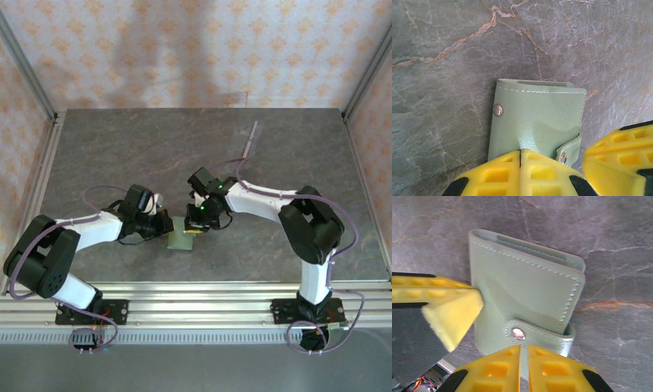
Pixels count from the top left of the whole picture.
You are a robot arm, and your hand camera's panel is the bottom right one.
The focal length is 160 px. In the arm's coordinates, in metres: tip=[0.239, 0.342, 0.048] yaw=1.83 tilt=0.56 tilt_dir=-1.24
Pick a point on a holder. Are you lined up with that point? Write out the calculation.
Holder: at (522, 290)
Where the gripper would land: (533, 341)
Gap right in the image ≈ -0.010 m
Gap up in the image ≈ 0.034 m
Image right, in the arm's axes = (cos(yaw), sin(yaw)) = (cos(1.83), sin(1.83)) = (-0.256, 0.967)
Image up, in the arm's axes = (-sin(yaw), cos(yaw)) = (-0.967, -0.256)
Move = gap right × image right + gap up × image up = -0.010 × (-0.256, 0.967) + 0.034 × (-0.967, -0.256) = (-0.030, -0.018) m
Goal = tip + move = (0.239, 0.342) + (-0.030, -0.018) = (0.209, 0.324) m
Length of the move = √((-0.030)² + (-0.018)²) = 0.035 m
Lined up (within 0.02 m)? 0.035 ≥ 0.02, so no
